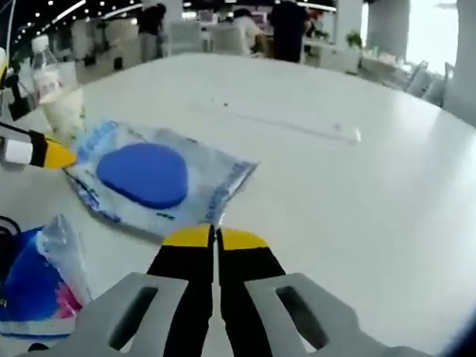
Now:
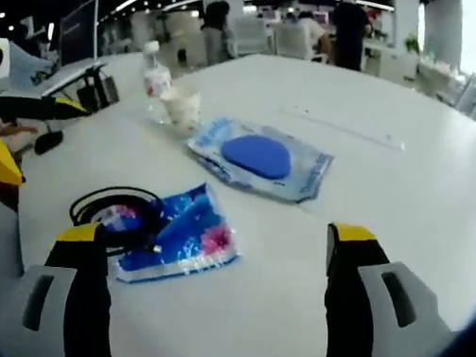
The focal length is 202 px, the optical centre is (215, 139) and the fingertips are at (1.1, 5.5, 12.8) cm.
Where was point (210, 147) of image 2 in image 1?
[84, 163]
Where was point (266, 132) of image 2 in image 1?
[160, 137]
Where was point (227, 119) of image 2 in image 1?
[113, 123]
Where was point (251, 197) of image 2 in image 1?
[122, 235]
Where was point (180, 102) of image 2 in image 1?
[56, 104]
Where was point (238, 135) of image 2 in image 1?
[123, 145]
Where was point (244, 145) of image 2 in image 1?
[124, 159]
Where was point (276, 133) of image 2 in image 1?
[173, 138]
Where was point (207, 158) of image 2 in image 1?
[76, 179]
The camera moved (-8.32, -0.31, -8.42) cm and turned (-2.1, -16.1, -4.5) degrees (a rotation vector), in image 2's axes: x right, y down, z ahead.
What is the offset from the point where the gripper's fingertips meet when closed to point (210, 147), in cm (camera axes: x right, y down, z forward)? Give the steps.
Match in image 1: (84, 163)
Lens distortion: too large to triangulate
Depth by eye: about 31.7 cm
Right of the camera = (x - centre x) * depth / focal length = (210 - 215) * 31.7 / 202 = -0.8 cm
Down from the camera = (y - centre y) * depth / focal length = (147 - 139) * 31.7 / 202 = 1.3 cm
From the fingertips = (right, down, depth) - fingertips = (-0.8, 1.3, 31.7) - (1.1, 5.5, 12.8) = (-1.9, -4.2, 18.9) cm
Between the fingers? no
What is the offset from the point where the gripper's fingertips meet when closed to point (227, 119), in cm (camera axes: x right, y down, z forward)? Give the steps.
Match in image 1: (113, 123)
Lens distortion: too large to triangulate
Depth by eye: about 36.3 cm
Right of the camera = (x - centre x) * depth / focal length = (227 - 215) * 36.3 / 202 = 2.2 cm
Down from the camera = (y - centre y) * depth / focal length = (119 - 139) * 36.3 / 202 = -3.6 cm
From the fingertips = (right, down, depth) - fingertips = (2.2, -3.6, 36.3) - (1.1, 5.5, 12.8) = (1.1, -9.1, 23.5) cm
Between the fingers? no
